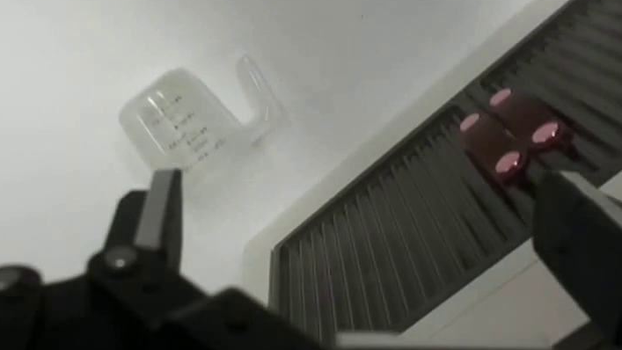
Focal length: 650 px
What is the distance between the camera and the point at (40,21)? Measure in cm. Digits only. Answer: 51.3
If you measured from the camera, would the point at (318,136) or the point at (132,230) be closer? Answer: point at (132,230)
Say whether the point at (443,111) is located less than 30 cm from the camera that shot this. Answer: No.
Could you estimate how far the point at (116,166) is from the camera? Measure in cm. Digits only. Answer: 56.1
For this image, determine the depth of the point at (63,155). Measure in cm. Digits only. Answer: 55.6
